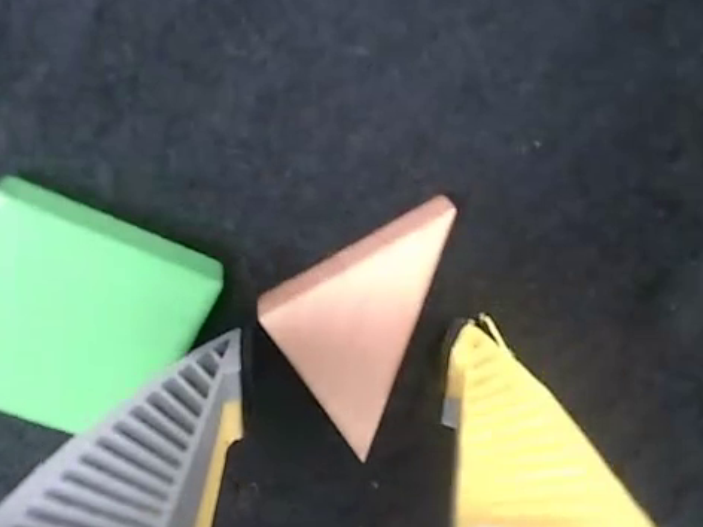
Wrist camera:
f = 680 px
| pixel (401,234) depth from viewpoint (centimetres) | 11 |
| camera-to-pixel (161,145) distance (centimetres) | 10 |
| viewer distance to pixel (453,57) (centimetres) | 10 |
